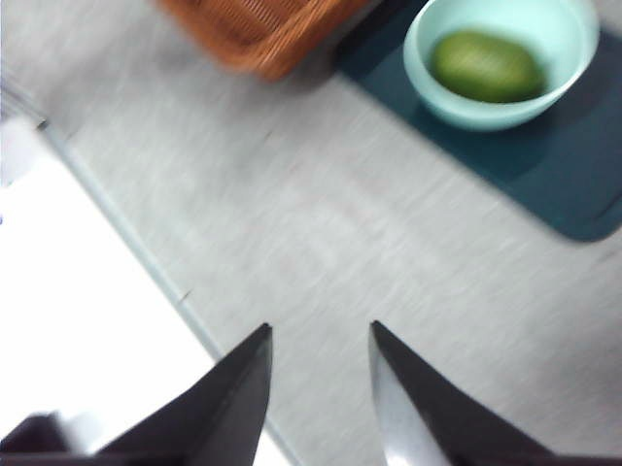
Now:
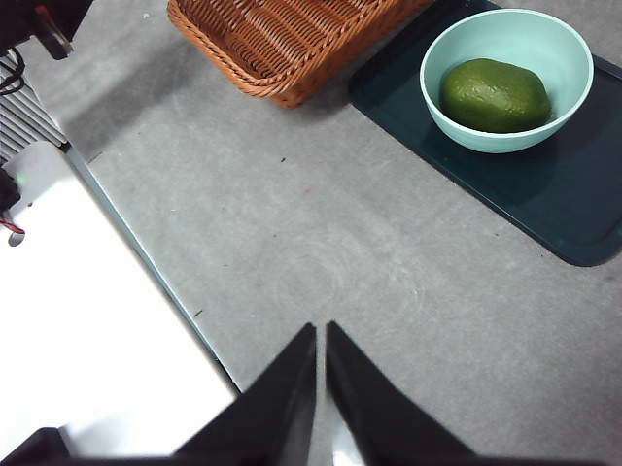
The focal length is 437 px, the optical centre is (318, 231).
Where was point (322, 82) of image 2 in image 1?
[308, 50]
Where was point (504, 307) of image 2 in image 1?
[500, 285]
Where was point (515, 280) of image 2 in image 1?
[511, 256]
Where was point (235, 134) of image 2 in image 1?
[218, 108]
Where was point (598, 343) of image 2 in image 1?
[595, 320]
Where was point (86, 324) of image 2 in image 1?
[69, 310]
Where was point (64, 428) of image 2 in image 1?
[55, 413]
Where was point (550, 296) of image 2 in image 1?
[546, 273]
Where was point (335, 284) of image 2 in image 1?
[326, 265]
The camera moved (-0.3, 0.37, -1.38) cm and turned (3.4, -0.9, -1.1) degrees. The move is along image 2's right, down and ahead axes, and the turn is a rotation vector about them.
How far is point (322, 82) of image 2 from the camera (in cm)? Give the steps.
In image 1: (308, 50)
Lens distortion: small
Without the rotation = (308, 50) rotated by (-3.4, 0.9, 1.1) degrees = (318, 80)
Parallax in x = 318 − 322 = -4 px, too small to triangulate
Estimated depth ≈ 42.8 cm
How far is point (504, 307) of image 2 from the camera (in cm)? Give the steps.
In image 1: (500, 285)
Lens distortion: small
Without the rotation = (500, 285) rotated by (-3.4, 0.9, 1.1) degrees = (509, 316)
Parallax in y = 316 − 307 = 9 px, too small to triangulate
Estimated depth ≈ 31.7 cm
